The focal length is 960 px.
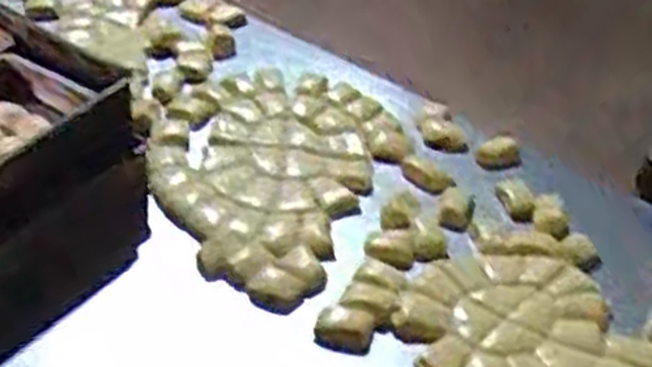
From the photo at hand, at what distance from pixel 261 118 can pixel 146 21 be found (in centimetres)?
23.1

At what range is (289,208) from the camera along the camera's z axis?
83.2 cm

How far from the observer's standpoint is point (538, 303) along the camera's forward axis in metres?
0.751

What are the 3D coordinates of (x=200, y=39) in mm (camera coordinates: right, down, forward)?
(-135, -155, 1032)

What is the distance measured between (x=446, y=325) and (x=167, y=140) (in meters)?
0.326

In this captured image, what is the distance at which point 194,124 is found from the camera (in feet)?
3.024

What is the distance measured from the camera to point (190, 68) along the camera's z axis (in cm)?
99.1

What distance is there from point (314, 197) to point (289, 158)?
0.056 meters

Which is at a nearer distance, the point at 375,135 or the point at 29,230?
the point at 29,230

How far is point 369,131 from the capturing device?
2.996 feet

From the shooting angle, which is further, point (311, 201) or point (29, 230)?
point (311, 201)

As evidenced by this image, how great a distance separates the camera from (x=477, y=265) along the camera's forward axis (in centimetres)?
79.3

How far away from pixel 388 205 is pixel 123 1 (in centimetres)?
41.7

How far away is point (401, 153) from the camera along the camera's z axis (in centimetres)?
89.9

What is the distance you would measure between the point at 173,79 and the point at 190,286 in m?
0.280

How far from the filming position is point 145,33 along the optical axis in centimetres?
101.2

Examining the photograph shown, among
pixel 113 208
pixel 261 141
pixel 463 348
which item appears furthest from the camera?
pixel 261 141

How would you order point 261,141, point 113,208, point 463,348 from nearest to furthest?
point 463,348
point 113,208
point 261,141

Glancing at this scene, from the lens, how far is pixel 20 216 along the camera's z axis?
0.725m

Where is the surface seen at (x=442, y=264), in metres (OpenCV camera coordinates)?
(0.097, 0.067, 0.794)

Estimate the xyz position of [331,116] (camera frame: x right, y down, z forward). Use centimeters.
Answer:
(0.5, -6.5, 93.4)

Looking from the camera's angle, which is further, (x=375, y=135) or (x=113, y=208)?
(x=375, y=135)

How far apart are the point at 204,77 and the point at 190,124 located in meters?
0.080
